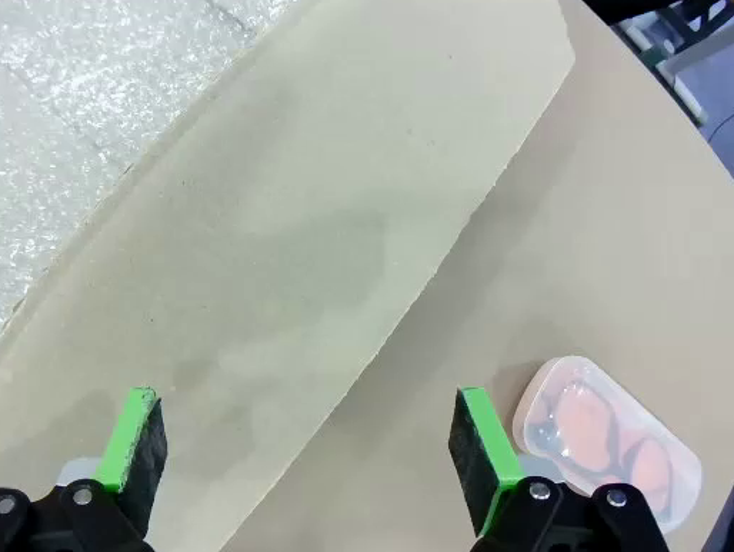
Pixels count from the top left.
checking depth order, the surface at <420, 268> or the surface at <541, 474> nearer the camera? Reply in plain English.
The nearer to the camera, of the surface at <420, 268> and the surface at <541, 474>, is the surface at <541, 474>.

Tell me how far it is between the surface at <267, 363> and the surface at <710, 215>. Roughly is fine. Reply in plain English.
As the crow flies, the surface at <267, 363> to the surface at <710, 215> is 14 in.

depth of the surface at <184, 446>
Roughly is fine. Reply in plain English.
In camera coordinates, the surface at <184, 446> has a depth of 7 in.

